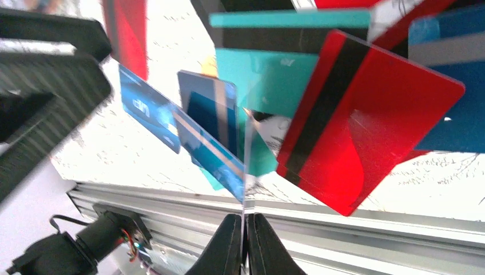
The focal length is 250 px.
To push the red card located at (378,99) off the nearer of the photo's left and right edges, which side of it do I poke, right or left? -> left
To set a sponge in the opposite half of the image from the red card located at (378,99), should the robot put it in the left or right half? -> left
